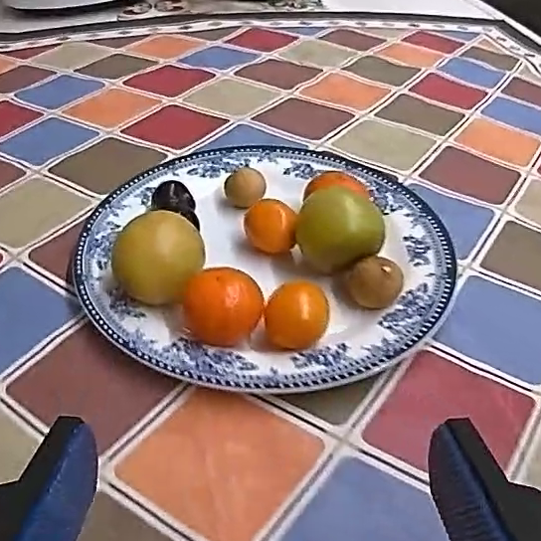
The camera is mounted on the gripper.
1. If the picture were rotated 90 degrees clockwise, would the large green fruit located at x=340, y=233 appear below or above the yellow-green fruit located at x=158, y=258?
below
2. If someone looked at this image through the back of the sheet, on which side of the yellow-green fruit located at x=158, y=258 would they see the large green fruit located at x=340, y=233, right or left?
left
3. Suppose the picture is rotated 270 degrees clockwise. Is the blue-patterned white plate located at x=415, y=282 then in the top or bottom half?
top
